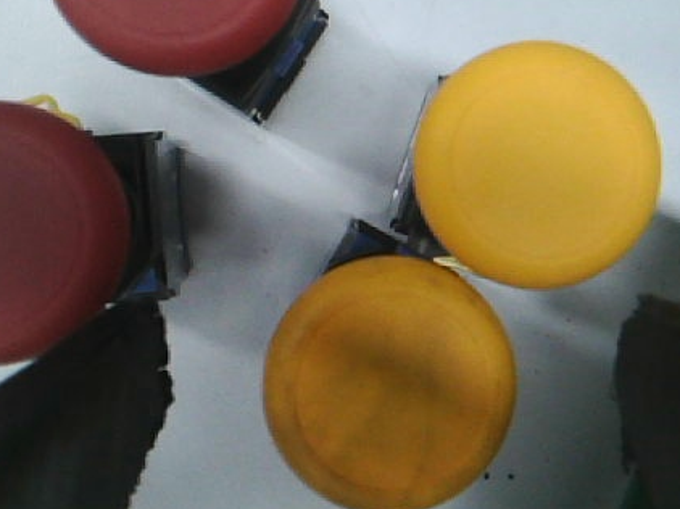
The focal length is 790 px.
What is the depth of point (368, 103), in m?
0.193
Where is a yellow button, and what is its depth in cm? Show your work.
Location: (389, 392)
Endpoints: (300, 475), (480, 295)
Apparent span = sqrt((480 - 300)**2 + (475 - 295)**2) = 255 px
Physical span ~ 3.7 cm
Distance from the camera = focal length * physical span / apparent span = 790 * 3.7 / 255 = 11.5 cm
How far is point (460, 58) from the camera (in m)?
0.195
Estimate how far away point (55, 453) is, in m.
0.083
